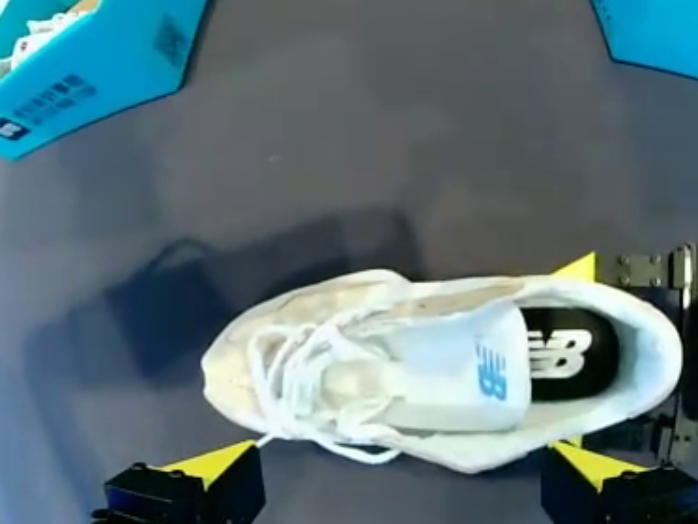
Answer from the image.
1. is the dark insole at [588, 350] behind the surface at [569, 36] depth-wise
Answer yes or no.
no
2. is the surface at [180, 148] behind the surface at [461, 332] depth-wise
Answer yes or no.
yes
3. is the surface at [375, 504] behind the surface at [195, 349] depth-wise
Answer yes or no.
no
4. Along the viewing direction, how far away is the surface at [253, 88]?
approx. 13.0 inches
5. How far would I have to move to get from the dark insole at [588, 350] to the surface at [569, 36] in a straight line?
approx. 10.8 inches
6. Is the surface at [294, 268] in excess of 9 inches from the lens? Answer yes or no.
yes
7. How long would a straight line from the surface at [294, 268] to the surface at [253, 88] be?
approx. 6.8 inches
